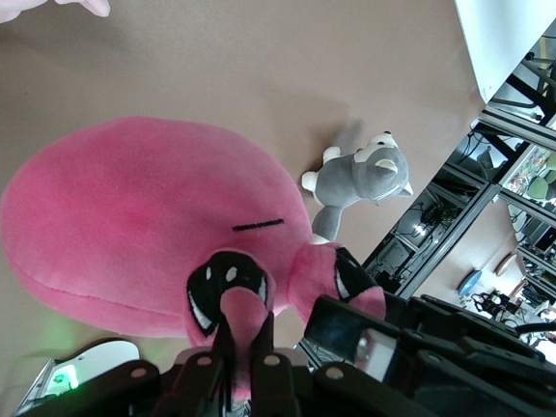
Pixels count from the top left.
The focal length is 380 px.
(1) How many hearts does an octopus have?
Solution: Three hearts
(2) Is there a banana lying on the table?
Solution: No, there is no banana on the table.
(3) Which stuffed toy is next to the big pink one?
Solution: The gray and white one
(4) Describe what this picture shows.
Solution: A large pink plush toy and a small gray and white plush animal lie on a pale surface, with black gripper parts in front and metal framing and equipment off to the right.
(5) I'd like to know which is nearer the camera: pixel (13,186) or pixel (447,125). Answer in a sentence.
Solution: Pretty sure it's pixel (13,186).
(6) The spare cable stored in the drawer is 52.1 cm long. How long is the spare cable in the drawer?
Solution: The spare cable is 52.1 cm long.
